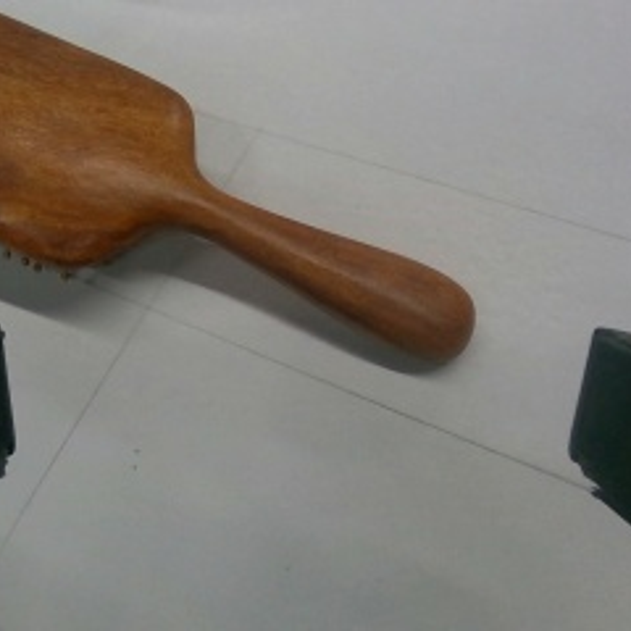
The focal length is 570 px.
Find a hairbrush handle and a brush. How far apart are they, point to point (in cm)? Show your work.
Hairbrush handle: pixel (393, 295), depth ≈ 17.9 cm
Brush: pixel (1, 127), depth ≈ 19.1 cm
Difference in the image plane ≈ 14.0 cm
Depth difference = 19.1 - 17.9 = 1.2 cm
Distance = √(difference in the image plane² + depth difference²) = √(14.0² + 1.2²) = 14.1 cm
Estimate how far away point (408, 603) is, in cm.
15.8
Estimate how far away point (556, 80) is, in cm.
24.0
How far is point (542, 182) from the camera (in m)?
0.22
